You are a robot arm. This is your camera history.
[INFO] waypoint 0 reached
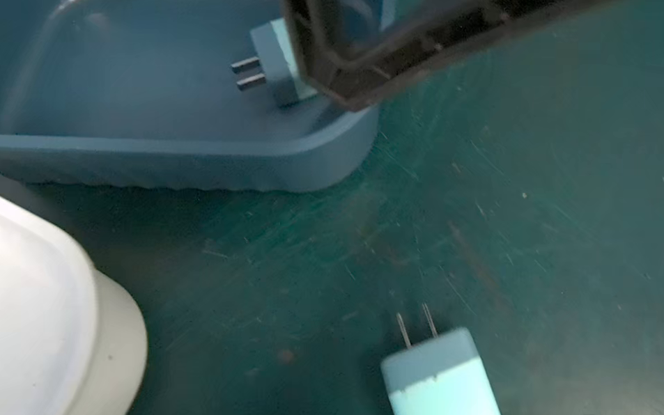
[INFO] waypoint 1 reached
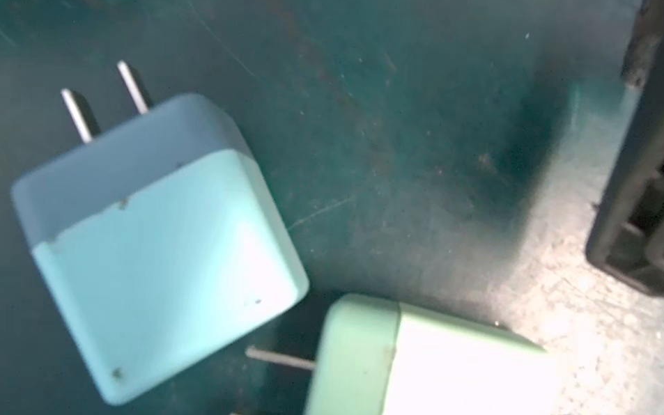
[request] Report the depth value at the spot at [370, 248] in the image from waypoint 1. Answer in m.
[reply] 0.113 m
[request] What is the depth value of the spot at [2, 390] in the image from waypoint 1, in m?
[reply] 0.122 m
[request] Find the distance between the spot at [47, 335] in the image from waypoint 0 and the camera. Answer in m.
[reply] 0.251 m
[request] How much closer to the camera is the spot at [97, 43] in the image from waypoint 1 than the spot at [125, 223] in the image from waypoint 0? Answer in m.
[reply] 0.144 m
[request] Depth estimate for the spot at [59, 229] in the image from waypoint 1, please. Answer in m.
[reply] 0.096 m
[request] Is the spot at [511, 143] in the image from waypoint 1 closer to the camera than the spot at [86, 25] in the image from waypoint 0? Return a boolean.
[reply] true
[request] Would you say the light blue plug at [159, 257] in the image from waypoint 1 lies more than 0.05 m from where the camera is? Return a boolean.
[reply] true
